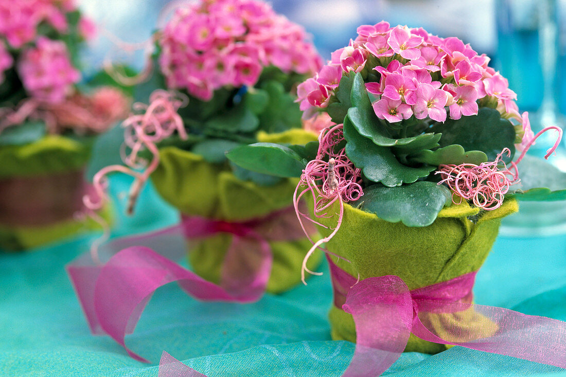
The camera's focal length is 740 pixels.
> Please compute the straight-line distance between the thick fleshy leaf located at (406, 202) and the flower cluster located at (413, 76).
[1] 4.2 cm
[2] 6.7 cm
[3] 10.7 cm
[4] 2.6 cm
2
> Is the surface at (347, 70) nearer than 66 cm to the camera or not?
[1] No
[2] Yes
2
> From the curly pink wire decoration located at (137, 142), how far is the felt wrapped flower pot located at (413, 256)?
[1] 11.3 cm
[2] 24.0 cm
2
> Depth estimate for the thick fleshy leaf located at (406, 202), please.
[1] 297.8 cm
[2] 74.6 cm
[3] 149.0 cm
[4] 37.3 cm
4
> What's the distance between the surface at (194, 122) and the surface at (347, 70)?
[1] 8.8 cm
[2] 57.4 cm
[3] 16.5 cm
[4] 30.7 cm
3
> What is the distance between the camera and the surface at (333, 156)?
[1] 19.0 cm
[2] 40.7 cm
2
